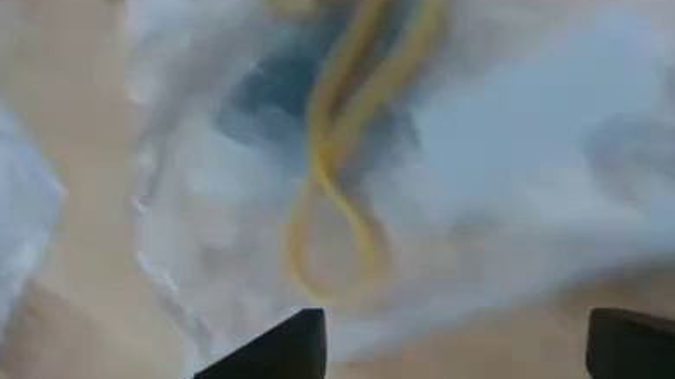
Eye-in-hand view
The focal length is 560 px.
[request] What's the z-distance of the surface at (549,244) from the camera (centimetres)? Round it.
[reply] The surface at (549,244) sits about 11 cm away.
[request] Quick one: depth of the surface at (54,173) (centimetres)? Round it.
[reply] 27 cm from the camera.
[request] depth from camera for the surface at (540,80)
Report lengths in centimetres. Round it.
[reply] Around 12 cm.
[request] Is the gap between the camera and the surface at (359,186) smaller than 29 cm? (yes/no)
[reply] Yes.
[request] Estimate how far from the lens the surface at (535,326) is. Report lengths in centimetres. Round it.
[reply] About 11 cm from the camera.
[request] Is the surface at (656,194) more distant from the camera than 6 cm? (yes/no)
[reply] Yes.
